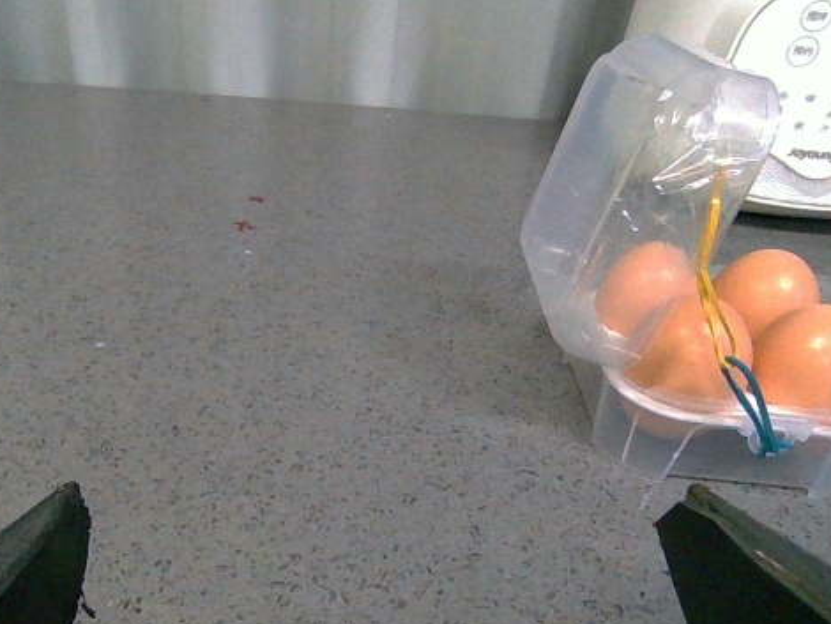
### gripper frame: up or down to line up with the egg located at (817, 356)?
down

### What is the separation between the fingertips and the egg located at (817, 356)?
about 21.1 cm

